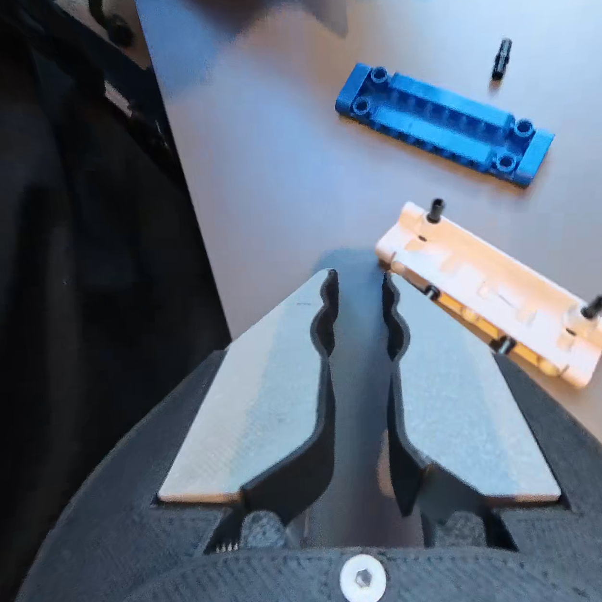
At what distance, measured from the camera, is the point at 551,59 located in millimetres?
152

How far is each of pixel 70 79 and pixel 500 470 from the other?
21.4cm

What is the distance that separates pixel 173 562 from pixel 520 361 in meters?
0.125

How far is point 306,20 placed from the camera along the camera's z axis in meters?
0.192

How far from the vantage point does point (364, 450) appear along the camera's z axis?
14.3cm

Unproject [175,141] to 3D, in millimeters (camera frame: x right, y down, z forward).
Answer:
(-57, -75, 200)

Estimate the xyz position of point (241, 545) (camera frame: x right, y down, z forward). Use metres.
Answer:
(-0.009, 0.038, 0.061)

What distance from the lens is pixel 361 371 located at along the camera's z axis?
0.490 feet

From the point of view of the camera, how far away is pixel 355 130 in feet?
0.566

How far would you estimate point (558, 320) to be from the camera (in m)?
0.127

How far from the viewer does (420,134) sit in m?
0.155

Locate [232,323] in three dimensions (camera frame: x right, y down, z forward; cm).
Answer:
(-2.7, 1.0, 17.1)

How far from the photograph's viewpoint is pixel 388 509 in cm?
13.6

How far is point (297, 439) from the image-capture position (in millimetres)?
72
